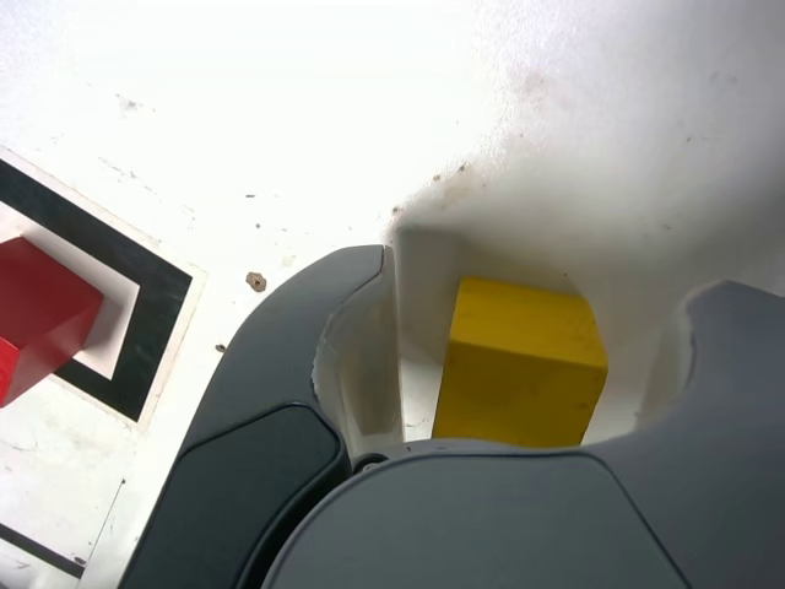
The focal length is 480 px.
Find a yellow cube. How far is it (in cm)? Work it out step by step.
Location: (528, 361)
Edges: (447, 355), (604, 382)
Size in the image = √((604 − 447)² + (382 − 355)²) = 159 px
Actual size ≈ 3.8 cm
Distance = focal length × actual size ÷ size in the image = 480 × 3.8 ÷ 159 = 11.5 cm
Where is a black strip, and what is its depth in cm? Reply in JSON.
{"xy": [26, 542], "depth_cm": 31.8}
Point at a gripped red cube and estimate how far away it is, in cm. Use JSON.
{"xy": [50, 307], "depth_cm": 17.8}
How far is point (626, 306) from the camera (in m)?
0.149
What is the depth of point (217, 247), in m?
0.172
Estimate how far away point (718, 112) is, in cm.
11.9
